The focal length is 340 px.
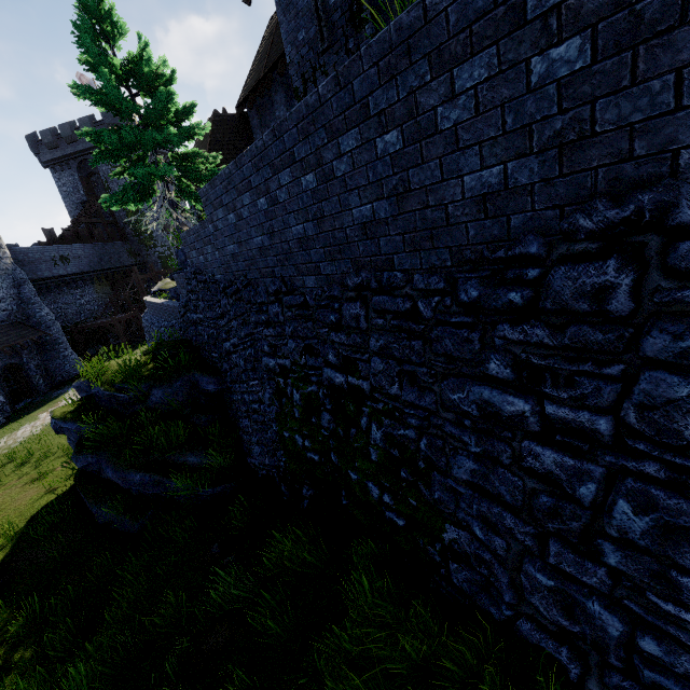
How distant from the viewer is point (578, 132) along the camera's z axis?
2162 millimetres

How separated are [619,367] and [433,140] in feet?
7.41

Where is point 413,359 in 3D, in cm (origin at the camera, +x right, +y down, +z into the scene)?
(75, 16, 379)

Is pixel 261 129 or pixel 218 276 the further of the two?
pixel 261 129

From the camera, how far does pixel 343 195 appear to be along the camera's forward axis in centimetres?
407

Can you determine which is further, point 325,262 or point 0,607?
point 0,607

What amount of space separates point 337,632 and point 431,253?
4366 millimetres

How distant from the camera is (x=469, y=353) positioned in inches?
125

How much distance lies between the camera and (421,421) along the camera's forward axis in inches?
153

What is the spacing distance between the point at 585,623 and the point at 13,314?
108 ft

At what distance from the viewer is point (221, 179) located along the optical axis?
21.7 ft

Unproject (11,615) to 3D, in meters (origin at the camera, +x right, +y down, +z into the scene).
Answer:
(-7.37, 5.96, 7.62)

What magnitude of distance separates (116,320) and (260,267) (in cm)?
2872

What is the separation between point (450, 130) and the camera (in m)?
2.80

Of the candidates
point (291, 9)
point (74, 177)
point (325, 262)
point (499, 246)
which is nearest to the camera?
point (499, 246)

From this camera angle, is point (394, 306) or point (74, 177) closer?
point (394, 306)

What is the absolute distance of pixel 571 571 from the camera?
106 inches

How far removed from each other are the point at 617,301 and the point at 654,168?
0.76 meters

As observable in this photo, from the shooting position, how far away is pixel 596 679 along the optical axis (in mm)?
2658

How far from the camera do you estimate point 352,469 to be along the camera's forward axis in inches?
202

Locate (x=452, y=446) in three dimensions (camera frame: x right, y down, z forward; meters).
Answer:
(1.11, 1.06, 3.58)

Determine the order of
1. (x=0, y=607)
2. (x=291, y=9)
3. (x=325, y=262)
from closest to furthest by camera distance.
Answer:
1. (x=325, y=262)
2. (x=0, y=607)
3. (x=291, y=9)

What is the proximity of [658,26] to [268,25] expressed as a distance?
71.9 ft
